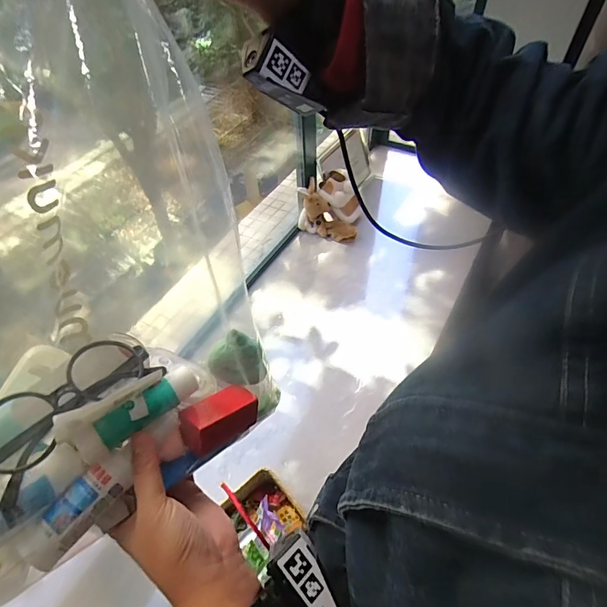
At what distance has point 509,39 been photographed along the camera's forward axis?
0.296 m

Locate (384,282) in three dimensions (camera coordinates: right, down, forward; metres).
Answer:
(0.273, -0.070, 1.330)

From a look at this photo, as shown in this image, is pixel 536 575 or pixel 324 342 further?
pixel 324 342

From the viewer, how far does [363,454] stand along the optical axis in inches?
9.52

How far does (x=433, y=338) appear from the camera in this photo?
3.770 ft

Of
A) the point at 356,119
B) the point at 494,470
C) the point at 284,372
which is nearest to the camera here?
the point at 494,470

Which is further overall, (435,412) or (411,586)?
(435,412)

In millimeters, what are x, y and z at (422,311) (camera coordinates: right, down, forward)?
(374, 24, 1238)

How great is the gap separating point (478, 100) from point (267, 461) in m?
0.891

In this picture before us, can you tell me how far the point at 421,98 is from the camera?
289 mm

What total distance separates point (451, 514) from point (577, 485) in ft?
0.164

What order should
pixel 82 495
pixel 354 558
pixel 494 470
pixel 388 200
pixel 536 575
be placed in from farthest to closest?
pixel 388 200 > pixel 82 495 > pixel 354 558 > pixel 494 470 > pixel 536 575

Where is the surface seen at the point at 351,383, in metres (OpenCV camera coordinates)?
(0.132, 0.221, 1.089)

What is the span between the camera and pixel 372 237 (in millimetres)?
1401

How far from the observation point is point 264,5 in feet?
0.914

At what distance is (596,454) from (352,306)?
1121 mm

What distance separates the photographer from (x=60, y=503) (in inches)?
9.97

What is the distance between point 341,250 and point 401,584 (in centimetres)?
129.8

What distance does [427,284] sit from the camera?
130.3cm

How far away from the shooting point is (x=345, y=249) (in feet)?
4.659

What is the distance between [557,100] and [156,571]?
0.404 m

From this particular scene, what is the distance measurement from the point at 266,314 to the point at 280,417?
340mm
